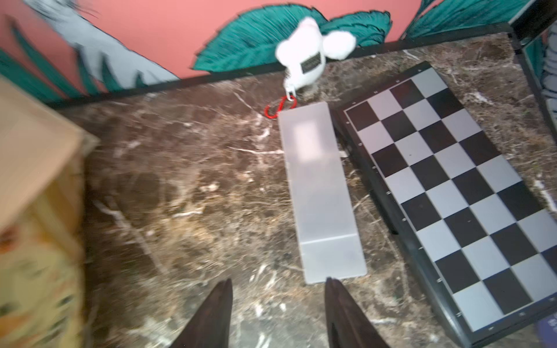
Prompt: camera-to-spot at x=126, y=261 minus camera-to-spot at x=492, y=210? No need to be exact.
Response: Approximately 7 cm.

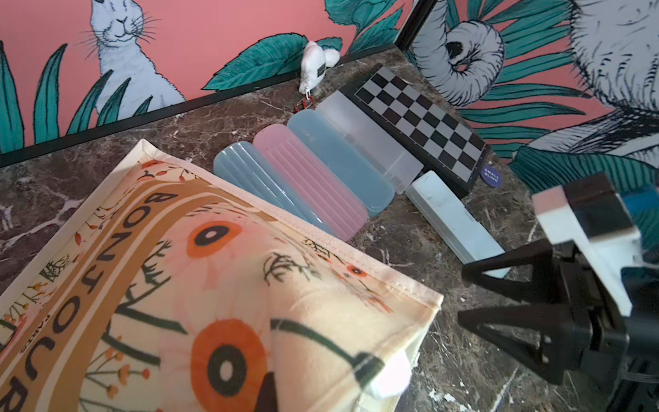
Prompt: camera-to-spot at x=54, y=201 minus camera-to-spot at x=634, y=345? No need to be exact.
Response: Approximately 11 cm.

